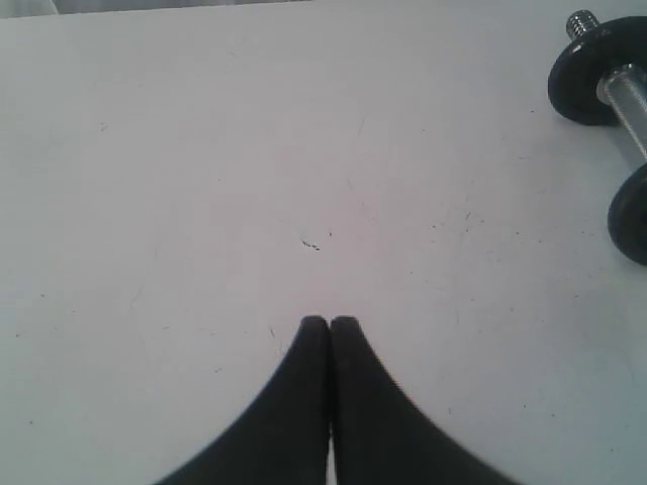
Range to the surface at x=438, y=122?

~16.2 in

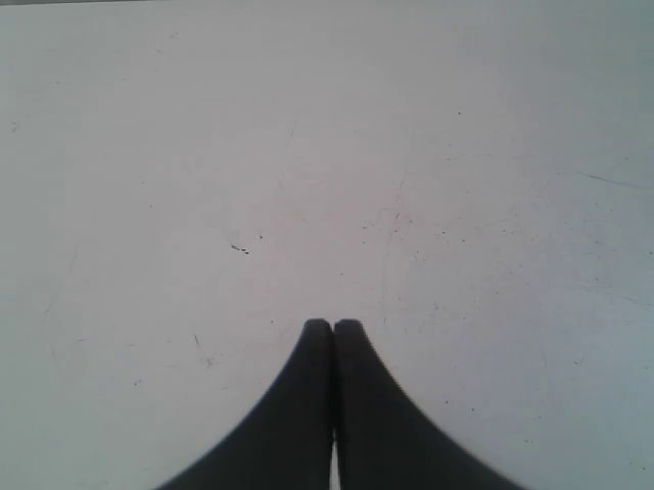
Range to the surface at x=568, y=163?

~14.9 in

